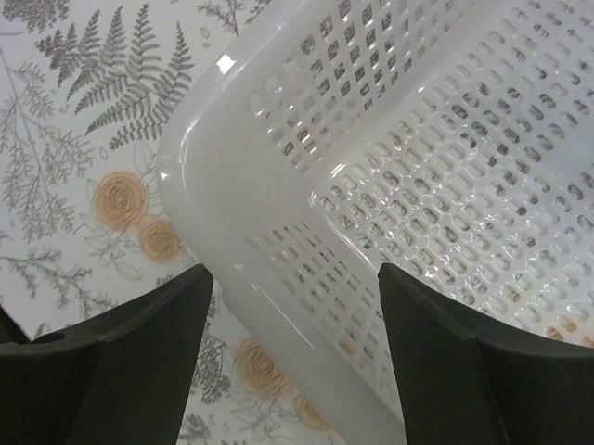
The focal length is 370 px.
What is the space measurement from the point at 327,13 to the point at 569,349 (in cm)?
13.2

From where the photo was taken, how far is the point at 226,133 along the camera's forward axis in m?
0.139

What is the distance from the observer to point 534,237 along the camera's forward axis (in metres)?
0.208

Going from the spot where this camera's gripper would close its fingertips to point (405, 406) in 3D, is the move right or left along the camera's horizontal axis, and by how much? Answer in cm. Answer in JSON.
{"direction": "right", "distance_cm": 3.5}

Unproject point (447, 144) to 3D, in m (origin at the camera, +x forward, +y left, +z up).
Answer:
(0.217, -0.090, 0.049)

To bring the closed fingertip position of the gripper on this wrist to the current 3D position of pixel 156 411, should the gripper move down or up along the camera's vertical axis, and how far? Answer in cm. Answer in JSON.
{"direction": "down", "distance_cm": 2.9}

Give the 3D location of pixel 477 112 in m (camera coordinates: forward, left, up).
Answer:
(0.216, -0.108, 0.068)

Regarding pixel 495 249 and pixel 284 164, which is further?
pixel 495 249

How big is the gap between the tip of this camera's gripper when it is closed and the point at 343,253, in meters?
0.071

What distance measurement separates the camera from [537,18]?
217mm

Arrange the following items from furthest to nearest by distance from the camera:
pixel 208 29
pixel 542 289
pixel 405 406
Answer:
pixel 208 29 > pixel 542 289 > pixel 405 406

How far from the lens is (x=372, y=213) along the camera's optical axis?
8.67 inches

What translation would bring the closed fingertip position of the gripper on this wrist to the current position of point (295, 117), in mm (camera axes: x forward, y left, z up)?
(17, -1, 69)

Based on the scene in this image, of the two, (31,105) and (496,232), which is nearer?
(496,232)

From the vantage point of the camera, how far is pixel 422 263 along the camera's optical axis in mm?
215

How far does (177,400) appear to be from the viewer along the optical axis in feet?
0.364

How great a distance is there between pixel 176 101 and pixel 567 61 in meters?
0.244

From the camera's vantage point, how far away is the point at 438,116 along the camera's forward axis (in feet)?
0.716

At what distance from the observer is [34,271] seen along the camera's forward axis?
0.253 metres

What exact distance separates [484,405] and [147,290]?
0.220 m

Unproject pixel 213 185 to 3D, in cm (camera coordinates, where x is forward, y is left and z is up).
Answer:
(14.0, 3.2, 1.6)

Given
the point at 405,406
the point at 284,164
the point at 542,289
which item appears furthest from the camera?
the point at 542,289

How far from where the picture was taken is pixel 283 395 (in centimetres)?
22.4

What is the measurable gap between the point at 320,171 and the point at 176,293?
130 mm

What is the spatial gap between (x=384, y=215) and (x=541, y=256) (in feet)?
0.301

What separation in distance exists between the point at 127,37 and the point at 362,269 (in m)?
0.228
